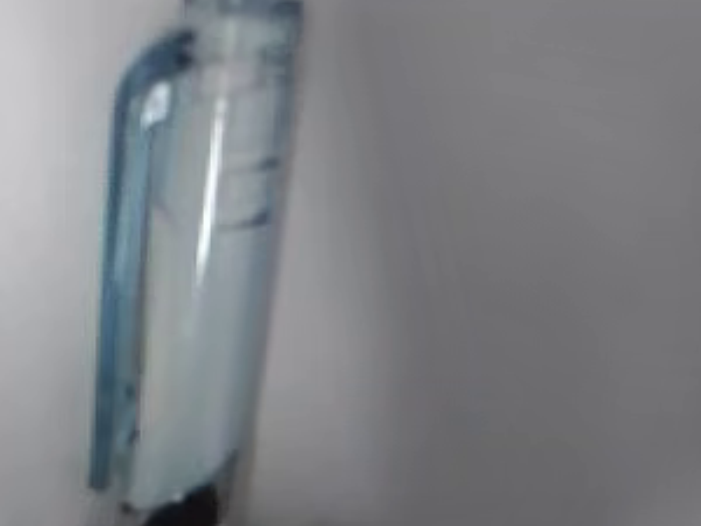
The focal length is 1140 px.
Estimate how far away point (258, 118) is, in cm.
10.0
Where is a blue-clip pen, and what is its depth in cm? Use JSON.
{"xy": [204, 104], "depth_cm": 9.8}
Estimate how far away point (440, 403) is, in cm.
11.6
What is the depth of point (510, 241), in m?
0.11
